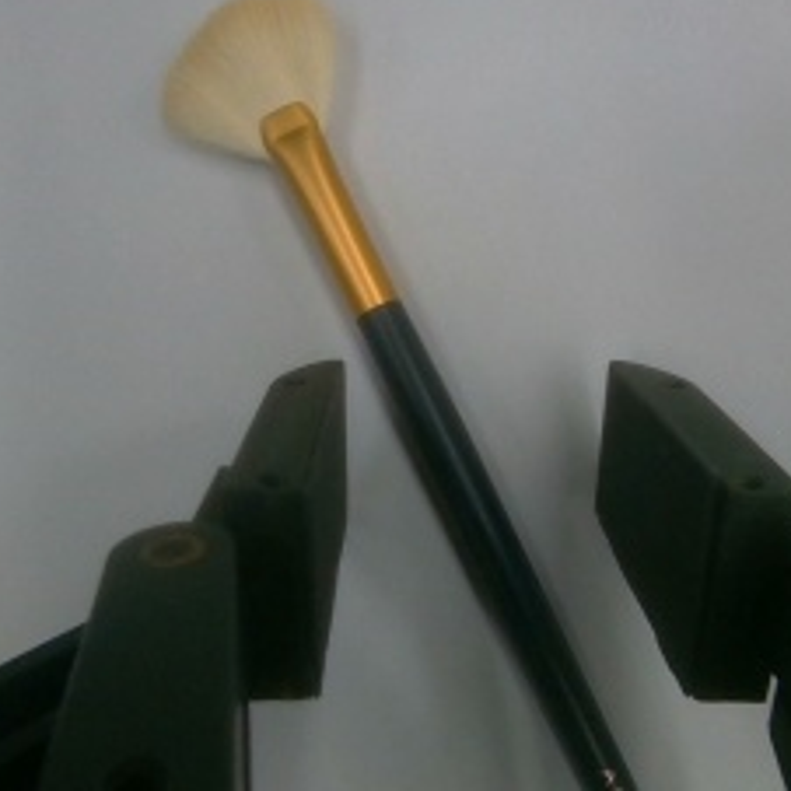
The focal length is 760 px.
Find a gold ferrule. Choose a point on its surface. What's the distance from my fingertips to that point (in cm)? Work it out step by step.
Where the fingertips would meet: pixel (464, 415), depth ≈ 11.2 cm
Gold ferrule: pixel (295, 141), depth ≈ 11.9 cm
Forward = object depth - fingertip depth = 11.9 - 11.2 = 0.7 cm
Right of the fingertips ≈ -2.6 cm
Down from the fingertips ≈ -4.2 cm
Total distance = √(forward² + right² + down²) = √(0.7² + (-2.6)² + (-4.2)²) = 5.0 cm
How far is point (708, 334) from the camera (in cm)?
12.2
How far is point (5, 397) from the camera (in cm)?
11.8
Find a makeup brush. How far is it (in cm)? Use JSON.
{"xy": [250, 85], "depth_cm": 12.0}
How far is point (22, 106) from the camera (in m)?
0.125
